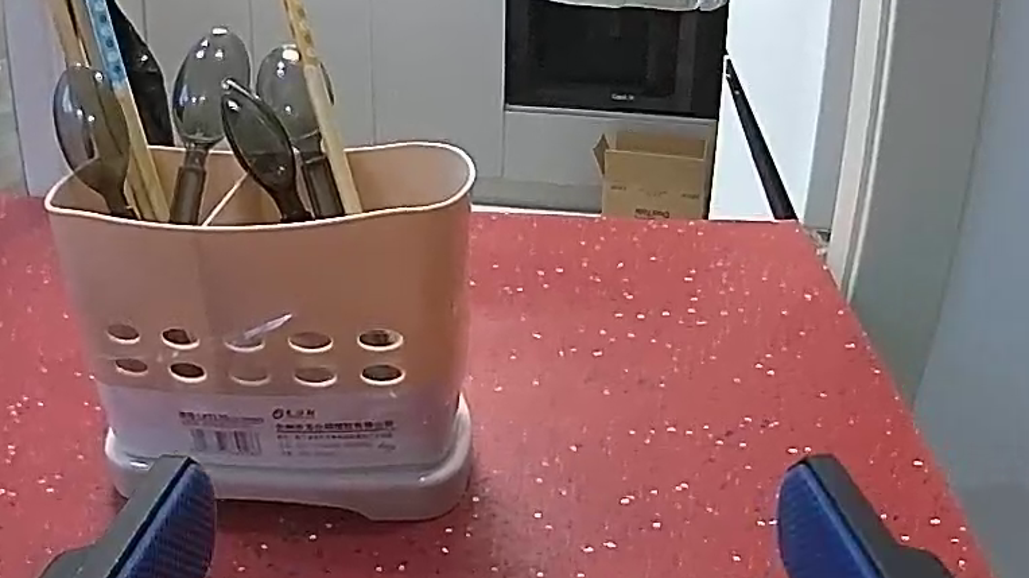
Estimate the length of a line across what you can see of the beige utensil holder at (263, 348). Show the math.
Real span: about 12.4 cm
Edges: (260, 189), (260, 499)
Span in pixels = 499 - 189 = 310 px
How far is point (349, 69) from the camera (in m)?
2.119
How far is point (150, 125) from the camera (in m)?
0.341
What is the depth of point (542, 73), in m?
2.023
